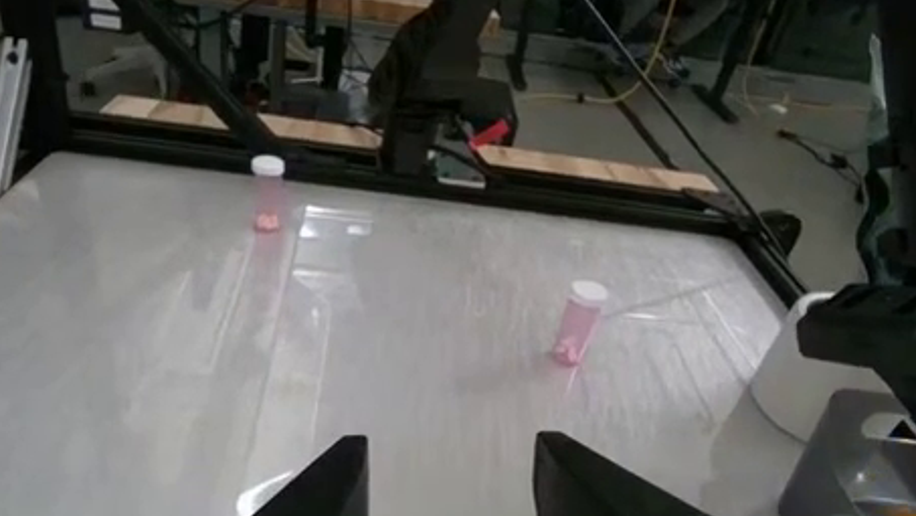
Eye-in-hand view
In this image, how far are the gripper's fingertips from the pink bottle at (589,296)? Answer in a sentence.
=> I estimate 37.6 cm.
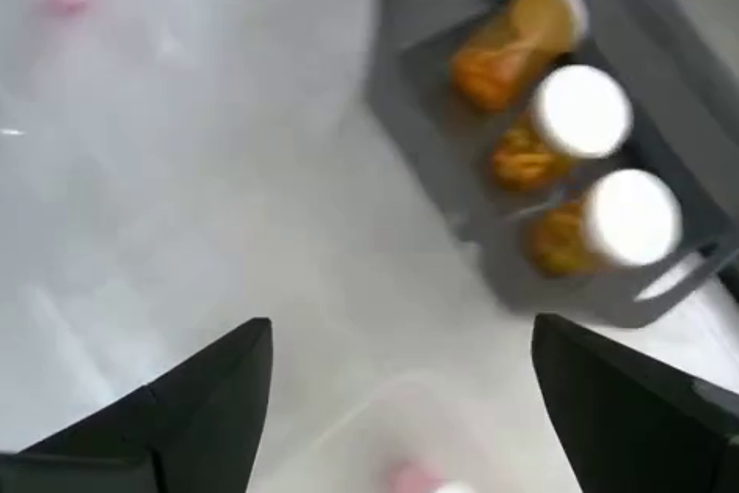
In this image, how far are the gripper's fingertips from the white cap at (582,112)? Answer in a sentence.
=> I estimate 17.9 cm.
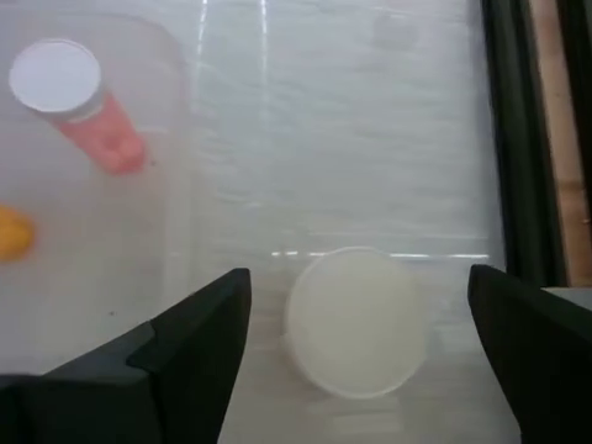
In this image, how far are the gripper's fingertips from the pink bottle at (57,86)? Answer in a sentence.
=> I estimate 11.8 cm.
